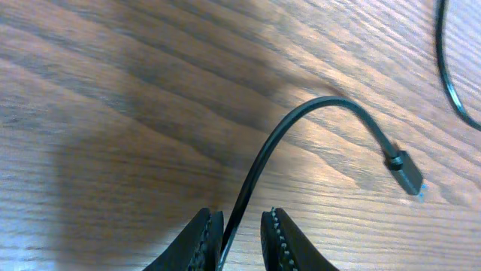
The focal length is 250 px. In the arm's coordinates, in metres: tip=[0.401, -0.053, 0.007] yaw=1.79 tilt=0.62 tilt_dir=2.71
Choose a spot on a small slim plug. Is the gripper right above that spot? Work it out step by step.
Small slim plug: pixel (404, 170)
Where the gripper would land: (228, 213)
Error right in the image ≈ 0.113 m
Error up in the image ≈ 0.015 m
Image right, in the arm's axes = (cos(yaw), sin(yaw)) = (cos(1.79), sin(1.79)) = (-0.217, 0.976)
Image up, in the arm's axes = (-sin(yaw), cos(yaw)) = (-0.976, -0.217)
Move = error right × image right + error up × image up = 0.113 × (-0.217, 0.976) + 0.015 × (-0.976, -0.217) = (-0.039, 0.107) m
Target = tip + move = (0.401, -0.053) + (-0.039, 0.107) = (0.362, 0.054) m
Length of the move = √((-0.039)² + 0.107²) = 0.114 m
Lined up (within 0.02 m)? 0.114 ≥ 0.02, so no
